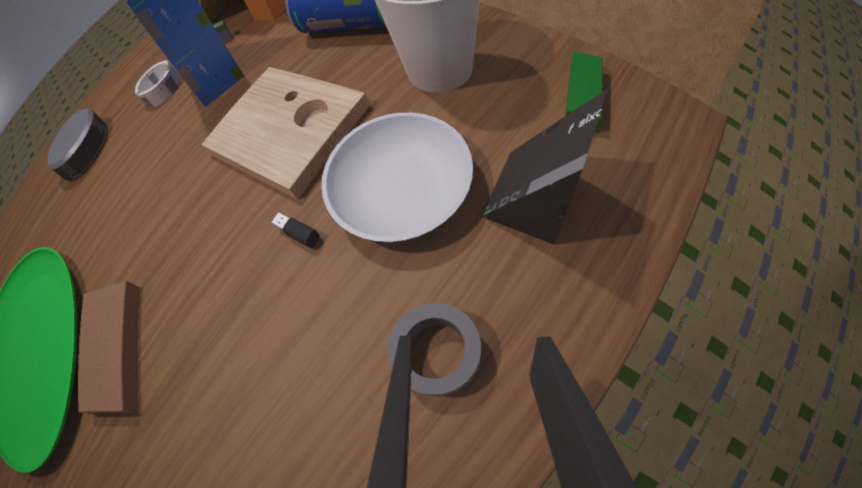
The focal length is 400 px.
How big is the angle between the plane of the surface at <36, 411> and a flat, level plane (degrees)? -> approx. 0 degrees
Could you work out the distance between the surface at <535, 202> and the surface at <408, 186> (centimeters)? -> approx. 9 cm
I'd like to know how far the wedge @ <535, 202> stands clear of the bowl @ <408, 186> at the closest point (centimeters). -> approx. 2 cm
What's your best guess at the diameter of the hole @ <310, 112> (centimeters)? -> approx. 3 cm
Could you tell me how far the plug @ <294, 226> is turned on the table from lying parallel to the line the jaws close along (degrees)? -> approx. 28 degrees
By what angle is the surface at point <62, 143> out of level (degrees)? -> approx. 0 degrees
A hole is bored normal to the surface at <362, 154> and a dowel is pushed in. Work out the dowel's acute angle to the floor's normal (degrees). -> approx. 40 degrees
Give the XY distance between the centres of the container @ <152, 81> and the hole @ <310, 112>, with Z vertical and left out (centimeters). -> approx. 24 cm
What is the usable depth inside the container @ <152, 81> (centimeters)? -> approx. 2 cm
